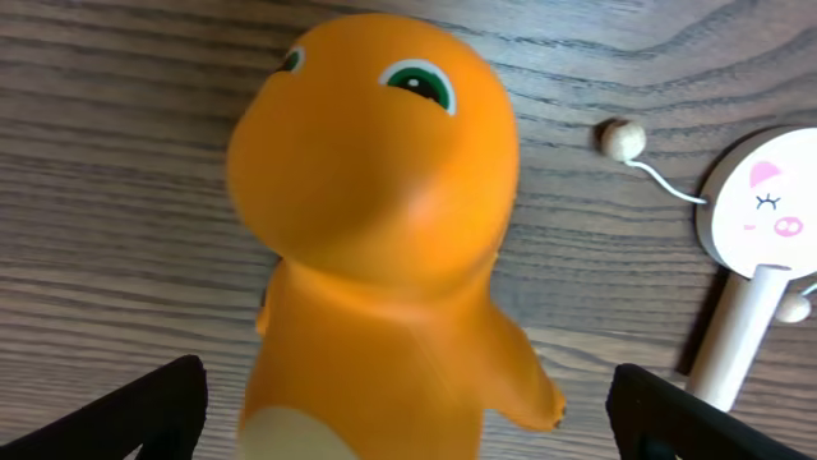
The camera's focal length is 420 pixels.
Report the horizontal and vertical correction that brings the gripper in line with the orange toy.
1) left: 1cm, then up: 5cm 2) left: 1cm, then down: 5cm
1)
